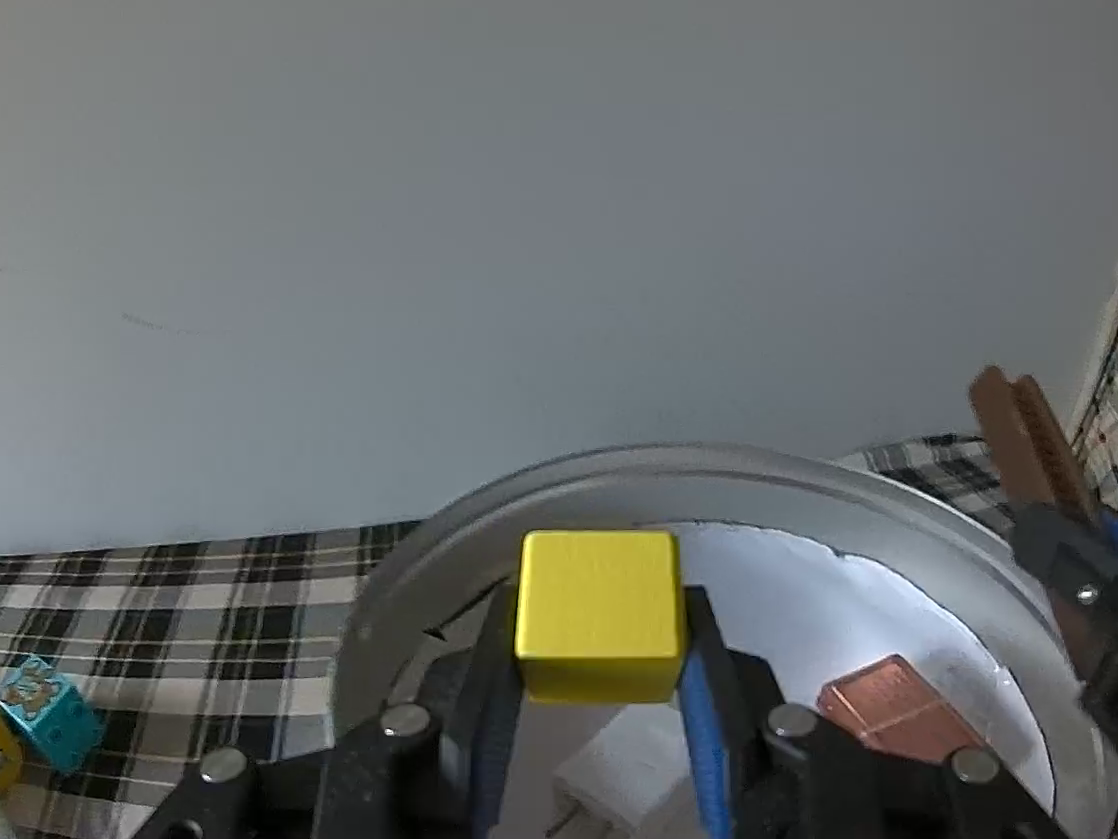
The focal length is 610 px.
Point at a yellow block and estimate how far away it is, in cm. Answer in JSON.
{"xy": [602, 596], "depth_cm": 9.7}
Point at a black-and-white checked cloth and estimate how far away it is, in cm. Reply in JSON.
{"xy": [196, 645], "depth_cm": 23.5}
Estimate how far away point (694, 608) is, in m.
0.102
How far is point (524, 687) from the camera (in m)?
0.096
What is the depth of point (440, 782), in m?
0.068
